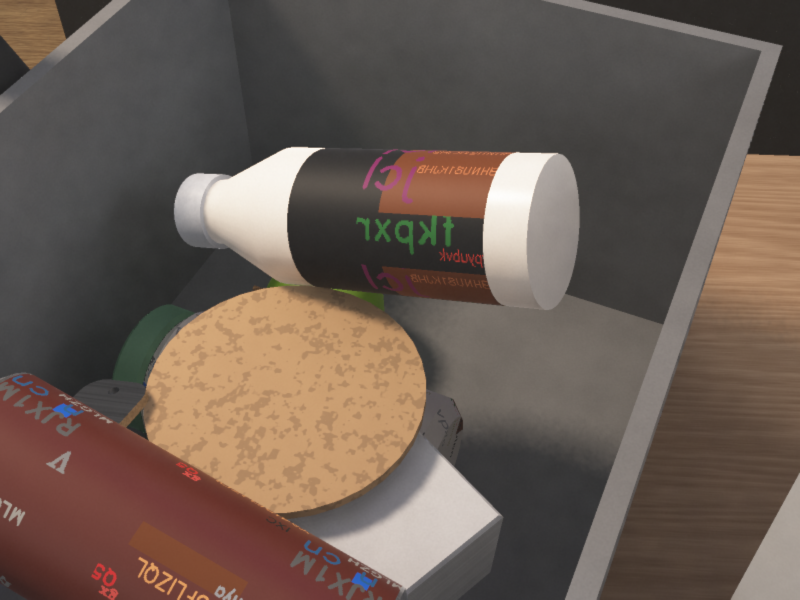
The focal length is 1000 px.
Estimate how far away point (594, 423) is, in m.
0.473
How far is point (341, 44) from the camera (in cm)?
47.4
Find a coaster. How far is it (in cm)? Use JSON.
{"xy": [289, 397], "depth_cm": 34.4}
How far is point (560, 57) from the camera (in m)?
0.428
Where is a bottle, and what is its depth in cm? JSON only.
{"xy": [397, 222], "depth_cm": 33.6}
